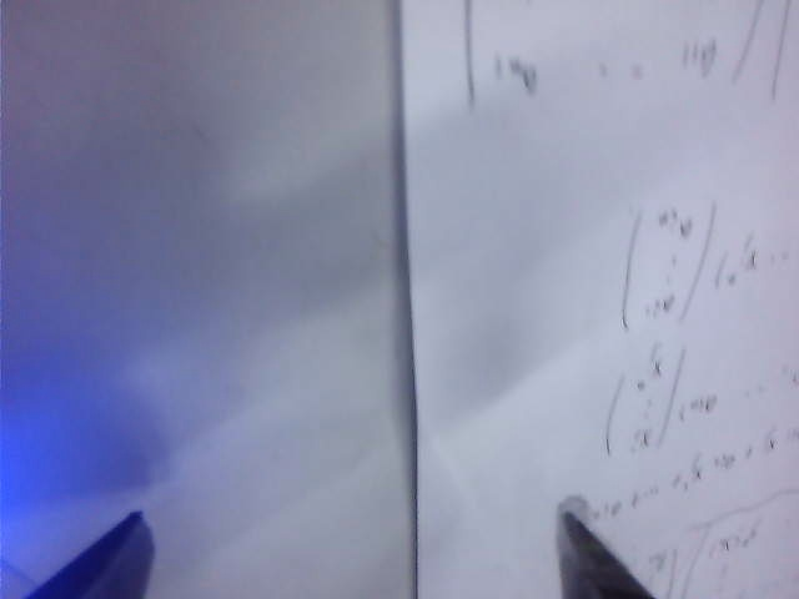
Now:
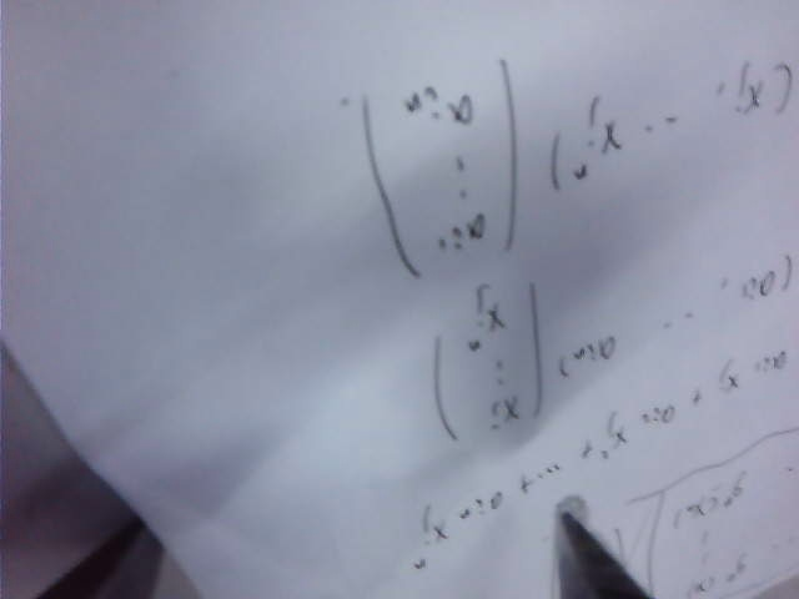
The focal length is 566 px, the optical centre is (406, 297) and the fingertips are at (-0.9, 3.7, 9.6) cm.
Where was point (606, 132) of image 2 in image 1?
[751, 256]
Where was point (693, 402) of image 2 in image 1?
[746, 456]
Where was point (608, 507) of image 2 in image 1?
[675, 530]
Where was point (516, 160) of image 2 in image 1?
[702, 264]
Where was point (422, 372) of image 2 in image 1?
[607, 397]
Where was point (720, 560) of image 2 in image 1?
[729, 592]
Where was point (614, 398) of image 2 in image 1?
[703, 443]
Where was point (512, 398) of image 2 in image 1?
[648, 430]
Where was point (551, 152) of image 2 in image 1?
[720, 263]
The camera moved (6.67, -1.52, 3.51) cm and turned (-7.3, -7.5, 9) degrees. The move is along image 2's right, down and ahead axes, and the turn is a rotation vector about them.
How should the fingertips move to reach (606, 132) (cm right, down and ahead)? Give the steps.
In image 1: (751, 256)
Lens distortion: small
Without the rotation = (751, 256) rotated by (7.3, 7.5, -9) degrees = (854, 108)
Disparity in x = 854 − 606 = 248 px
Pixels from centre = 854 − 406 = 448 px
Depth = (focal length × move right − pixels from centre × move ahead) / disparity = (566 × 6.67 − 448 × 3.51) / 248 = (3775.22 − 1572.48) / 248 = 2202.74 / 248 = 8.9 cm
Right of the camera = (x − centre x) × depth / focal length = (606 − 406) × 8.9 / 566 = 3.1 cm
Down from the camera = (y − centre y) × depth / focal length = (132 − 297) × 8.9 / 566 = -2.6 cm
Offset = (right, down, depth) − fingertips = (3.1, -2.6, 8.9) − (-0.9, 3.7, 9.6) = (4.0, -6.3, -0.7) cm
Would closing now pinch that exact spot? no
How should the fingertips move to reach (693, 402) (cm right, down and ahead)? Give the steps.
In image 1: (746, 456)
Lens distortion: small
Without the rotation = (746, 456) rotated by (7.3, 7.5, -9) degrees = (864, 328)
Disparity in x = 864 − 693 = 171 px
Pixels from centre = 864 − 406 = 458 px
Depth = (focal length × move right − pixels from centre × move ahead) / disparity = (566 × 6.67 − 458 × 3.51) / 171 = (3775.22 − 1607.58) / 171 = 2167.64 / 171 = 12.7 cm
Right of the camera = (x − centre x) × depth / focal length = (693 − 406) × 12.7 / 566 = 6.4 cm
Down from the camera = (y − centre y) × depth / focal length = (402 − 297) × 12.7 / 566 = 2.4 cm
Offset = (right, down, depth) − fingertips = (6.4, 2.4, 12.7) − (-0.9, 3.7, 9.6) = (7.3, -1.3, 3.1) cm
Would closing now pinch that exact spot? no
